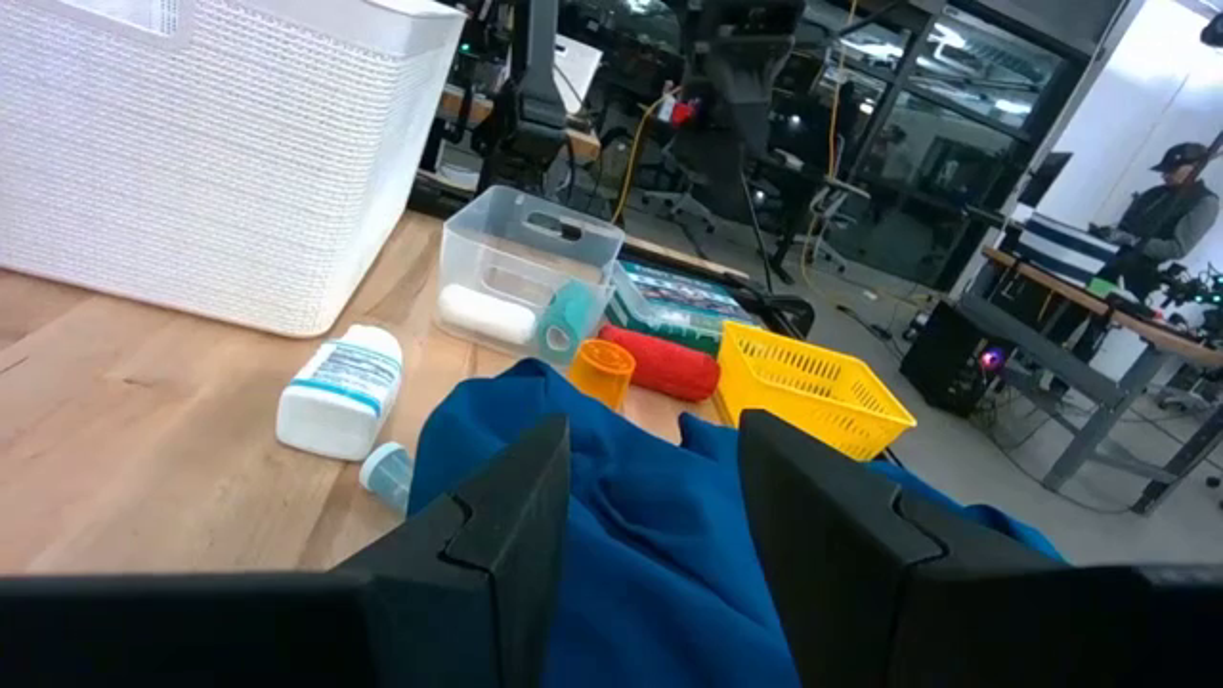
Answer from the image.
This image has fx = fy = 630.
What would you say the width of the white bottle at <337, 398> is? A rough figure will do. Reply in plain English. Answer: Approximately 48 mm.
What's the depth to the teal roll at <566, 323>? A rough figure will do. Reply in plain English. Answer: Depth: 489 mm.
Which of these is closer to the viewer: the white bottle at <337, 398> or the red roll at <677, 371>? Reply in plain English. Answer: The white bottle is nearer.
